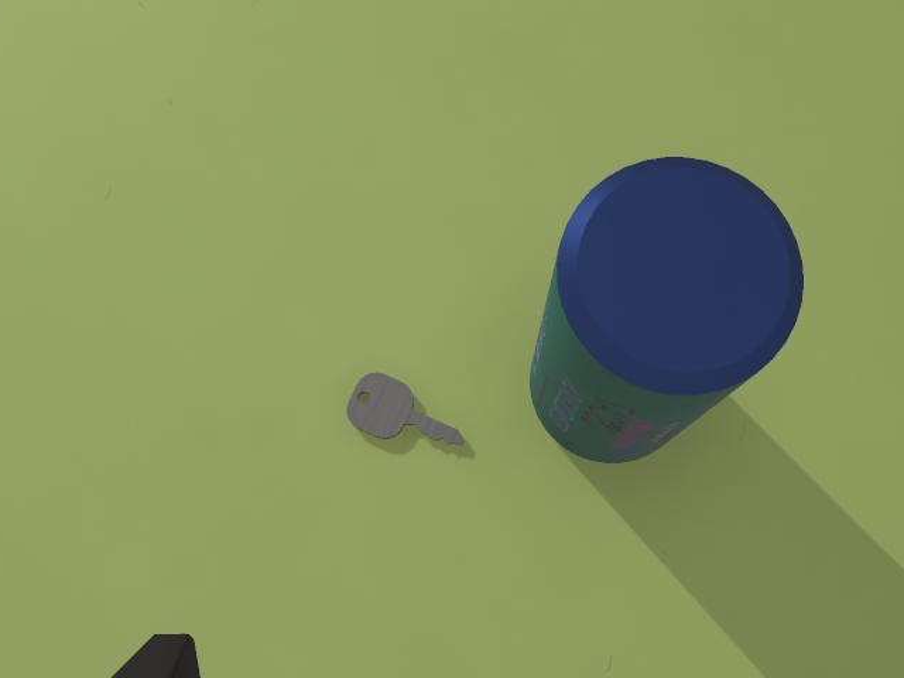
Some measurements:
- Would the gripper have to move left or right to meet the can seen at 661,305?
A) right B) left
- A)
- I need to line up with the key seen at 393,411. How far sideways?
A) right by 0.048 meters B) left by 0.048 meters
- B)
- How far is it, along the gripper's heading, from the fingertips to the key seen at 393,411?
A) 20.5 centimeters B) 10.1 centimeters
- A)
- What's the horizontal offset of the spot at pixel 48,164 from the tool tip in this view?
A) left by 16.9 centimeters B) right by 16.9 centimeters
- A)
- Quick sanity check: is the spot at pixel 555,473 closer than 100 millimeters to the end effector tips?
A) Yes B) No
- B)
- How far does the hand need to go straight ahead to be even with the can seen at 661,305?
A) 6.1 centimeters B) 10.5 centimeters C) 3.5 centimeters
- B)
